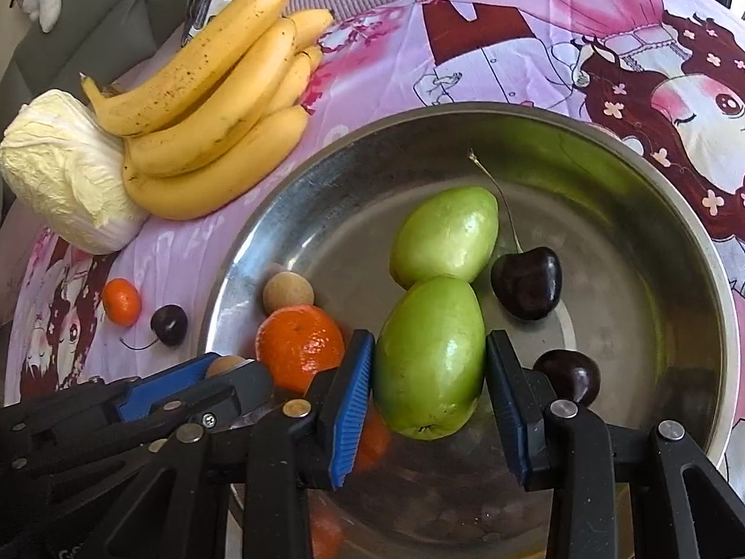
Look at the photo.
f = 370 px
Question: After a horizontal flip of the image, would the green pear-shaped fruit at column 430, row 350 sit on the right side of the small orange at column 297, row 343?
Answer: no

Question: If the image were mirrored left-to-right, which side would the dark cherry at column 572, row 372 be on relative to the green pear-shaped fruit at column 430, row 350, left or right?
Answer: left

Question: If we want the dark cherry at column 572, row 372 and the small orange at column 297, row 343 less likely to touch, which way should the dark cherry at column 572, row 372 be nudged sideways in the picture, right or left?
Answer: right

